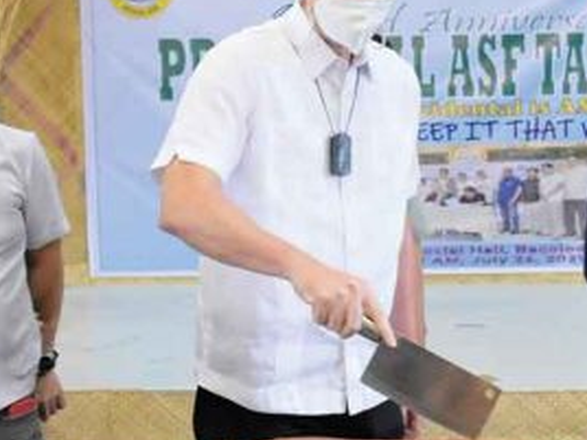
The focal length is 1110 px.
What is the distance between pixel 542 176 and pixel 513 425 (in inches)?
58.7

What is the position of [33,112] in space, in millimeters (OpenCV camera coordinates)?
(-1043, -436, 4574)

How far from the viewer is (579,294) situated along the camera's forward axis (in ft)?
14.0

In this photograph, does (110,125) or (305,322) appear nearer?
(305,322)

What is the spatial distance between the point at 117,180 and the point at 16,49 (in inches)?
26.0

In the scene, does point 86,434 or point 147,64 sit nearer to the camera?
point 86,434

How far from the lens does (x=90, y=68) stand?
4.50 m

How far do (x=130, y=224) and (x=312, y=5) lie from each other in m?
2.87

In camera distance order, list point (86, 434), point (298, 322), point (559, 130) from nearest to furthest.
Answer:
point (298, 322) → point (86, 434) → point (559, 130)

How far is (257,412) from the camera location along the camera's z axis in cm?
183

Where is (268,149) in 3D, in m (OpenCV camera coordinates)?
(-0.04, -0.11, 1.80)

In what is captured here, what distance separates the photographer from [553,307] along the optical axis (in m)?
4.08

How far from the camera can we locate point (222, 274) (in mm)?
1836

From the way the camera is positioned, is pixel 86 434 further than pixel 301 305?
Yes

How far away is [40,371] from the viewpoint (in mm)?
2235

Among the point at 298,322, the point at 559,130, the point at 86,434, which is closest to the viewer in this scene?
the point at 298,322

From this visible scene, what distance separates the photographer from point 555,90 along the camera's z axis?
14.2ft

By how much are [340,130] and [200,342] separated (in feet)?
1.41

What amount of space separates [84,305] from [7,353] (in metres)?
2.22

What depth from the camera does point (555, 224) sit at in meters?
4.39

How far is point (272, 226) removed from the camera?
1.80 m

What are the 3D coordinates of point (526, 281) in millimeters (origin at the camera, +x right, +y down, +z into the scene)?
(949, 250, 4458)

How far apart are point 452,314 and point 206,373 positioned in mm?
2279
